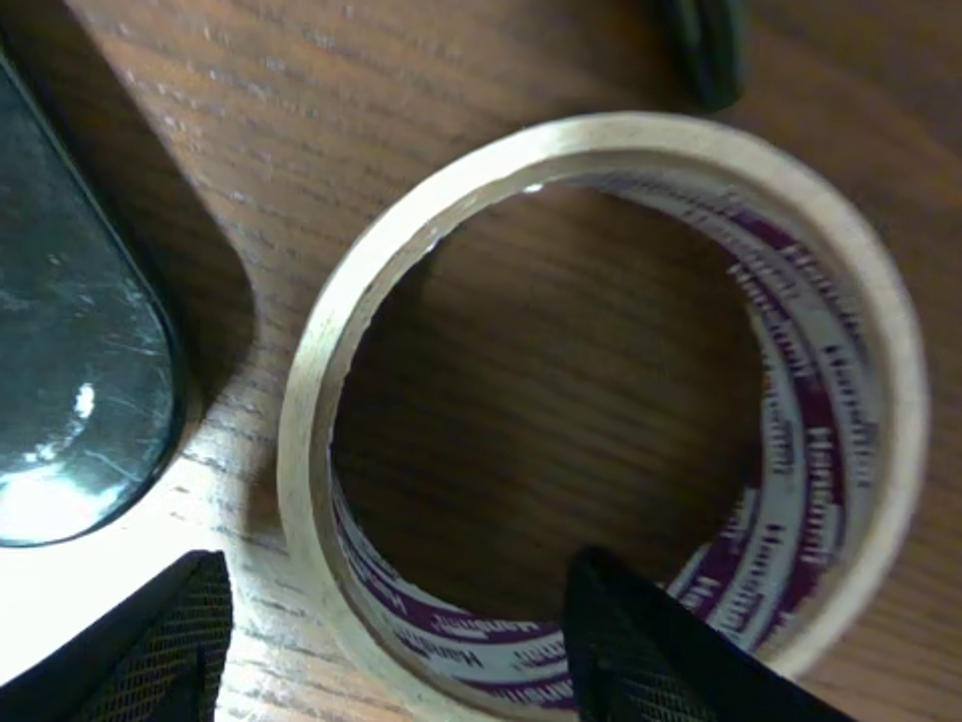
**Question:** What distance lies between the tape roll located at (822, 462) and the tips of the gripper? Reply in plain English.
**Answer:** The gap from the gripper tips to the tape roll located at (822, 462) is around 7.1 centimetres.

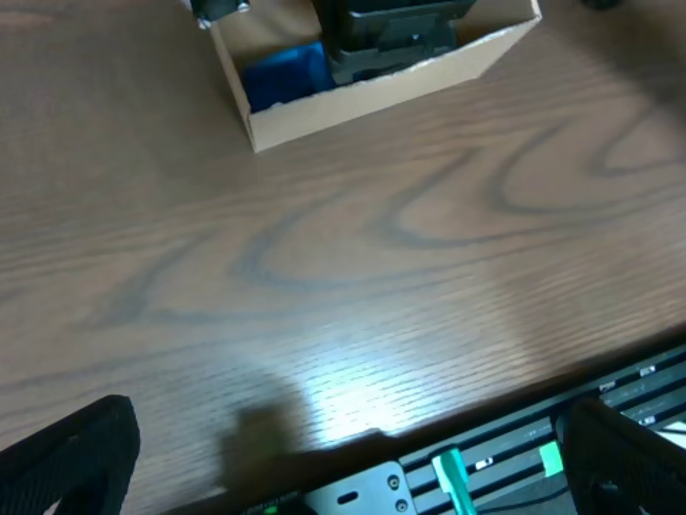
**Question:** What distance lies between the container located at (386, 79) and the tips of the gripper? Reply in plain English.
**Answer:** The gap from the gripper tips to the container located at (386, 79) is around 23.8 centimetres.

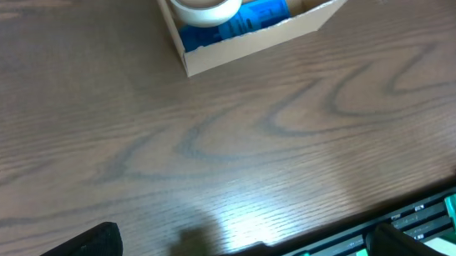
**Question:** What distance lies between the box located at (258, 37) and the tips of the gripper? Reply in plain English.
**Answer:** The gap from the gripper tips to the box located at (258, 37) is around 25.6 centimetres.

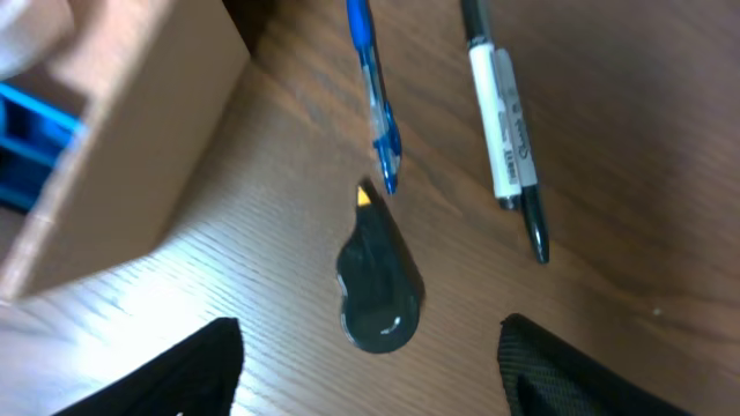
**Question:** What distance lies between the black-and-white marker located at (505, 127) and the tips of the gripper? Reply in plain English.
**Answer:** The gap from the gripper tips to the black-and-white marker located at (505, 127) is around 17.4 centimetres.

